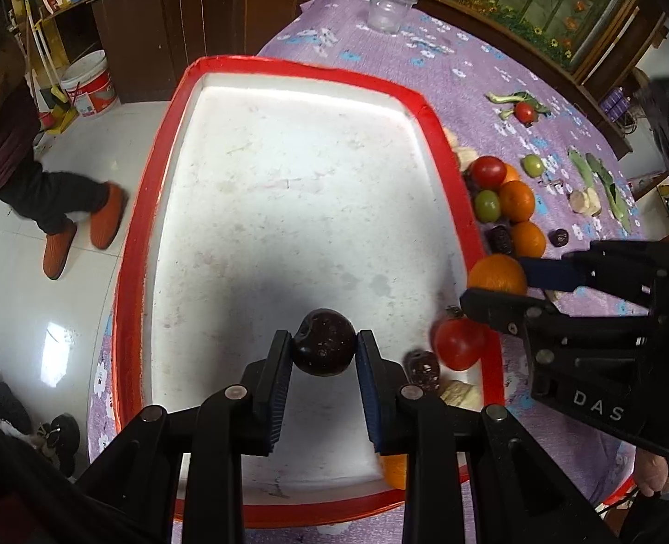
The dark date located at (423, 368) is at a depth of fifteen centimetres.
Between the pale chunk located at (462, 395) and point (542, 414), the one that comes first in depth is the pale chunk located at (462, 395).
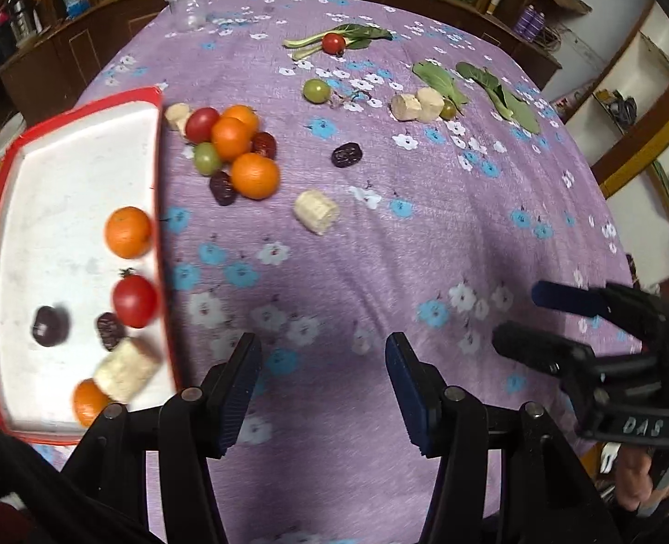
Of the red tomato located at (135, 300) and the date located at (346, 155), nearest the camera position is the red tomato.
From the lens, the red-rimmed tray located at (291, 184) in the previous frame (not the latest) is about eighteen centimetres away.
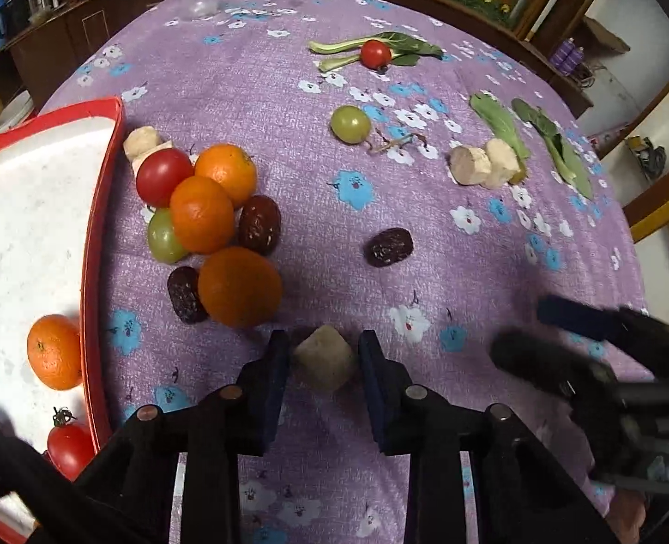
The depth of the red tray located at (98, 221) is eleven centimetres.
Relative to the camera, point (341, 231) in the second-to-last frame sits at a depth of twenty-one centimetres.
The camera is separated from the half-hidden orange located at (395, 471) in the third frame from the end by eleven centimetres.
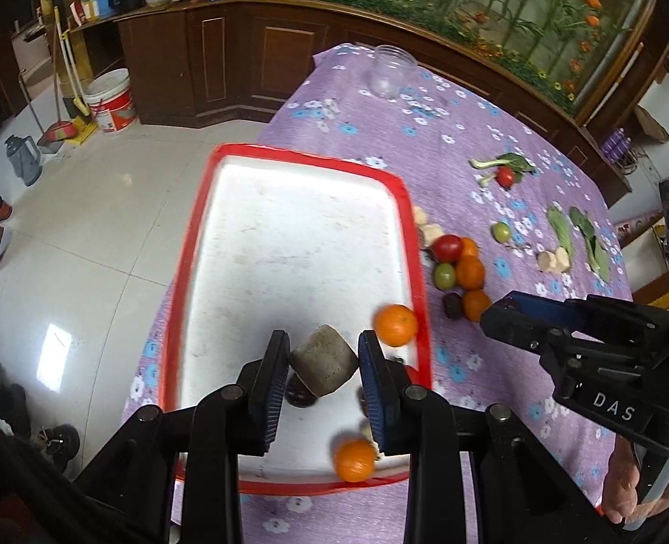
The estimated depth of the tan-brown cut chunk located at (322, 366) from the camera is eleven centimetres.
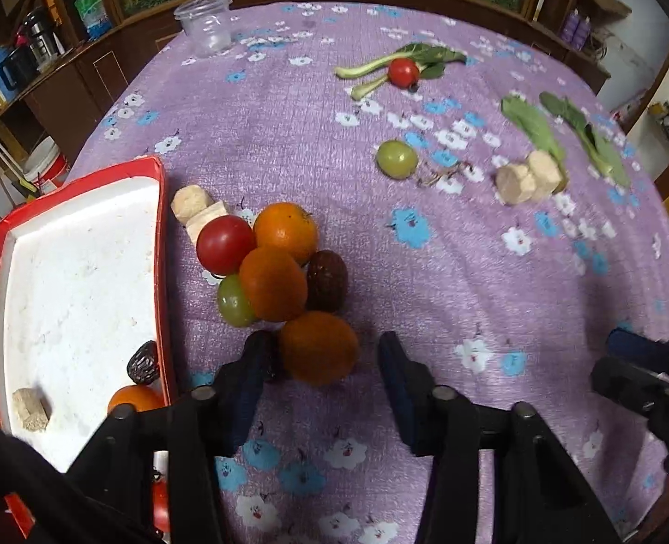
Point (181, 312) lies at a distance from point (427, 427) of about fourteen centimetres.
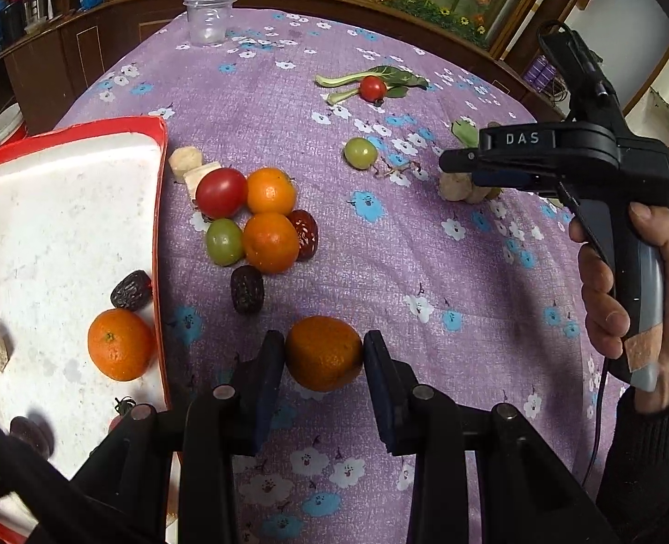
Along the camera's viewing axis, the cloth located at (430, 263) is twenty-one centimetres out.
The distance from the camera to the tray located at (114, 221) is fifteen centimetres.
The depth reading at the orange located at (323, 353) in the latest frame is eleven centimetres.
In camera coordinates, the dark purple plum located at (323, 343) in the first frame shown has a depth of eleven centimetres.
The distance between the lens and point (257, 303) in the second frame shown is eighteen centimetres.
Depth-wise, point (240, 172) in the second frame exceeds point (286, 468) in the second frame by three centimetres.
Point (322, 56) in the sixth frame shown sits thirty-three centimetres from the camera.
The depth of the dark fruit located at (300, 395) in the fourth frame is nineteen centimetres.
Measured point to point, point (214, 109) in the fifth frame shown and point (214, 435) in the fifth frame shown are twenty-seven centimetres apart.
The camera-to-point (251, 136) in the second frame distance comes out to twenty-one centimetres.
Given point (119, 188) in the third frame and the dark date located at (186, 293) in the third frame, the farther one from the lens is point (119, 188) in the third frame.
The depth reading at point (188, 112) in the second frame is twenty-one centimetres.
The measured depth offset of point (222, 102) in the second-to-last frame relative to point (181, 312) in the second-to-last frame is eight centimetres.
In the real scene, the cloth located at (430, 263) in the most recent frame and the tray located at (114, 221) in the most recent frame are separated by twenty-three centimetres, point to point.
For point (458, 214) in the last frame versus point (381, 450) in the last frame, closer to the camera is point (381, 450) in the last frame.
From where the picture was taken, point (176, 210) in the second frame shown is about nineteen centimetres away.
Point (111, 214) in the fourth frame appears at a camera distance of one hundred one centimetres.
